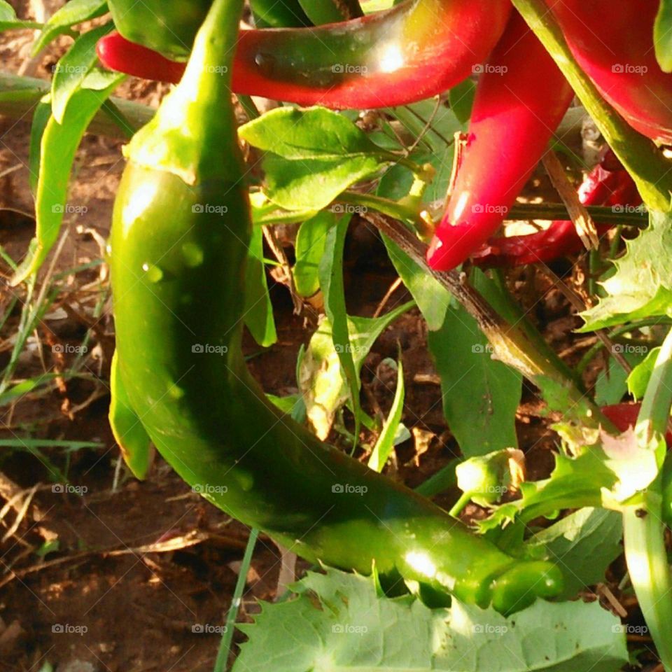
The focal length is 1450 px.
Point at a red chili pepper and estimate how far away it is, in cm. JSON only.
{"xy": [500, 142], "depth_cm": 43.1}
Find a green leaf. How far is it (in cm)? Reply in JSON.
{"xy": [339, 309], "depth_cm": 53.3}
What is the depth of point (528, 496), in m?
0.437
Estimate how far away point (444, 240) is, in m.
0.444
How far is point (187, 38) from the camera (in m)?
0.397
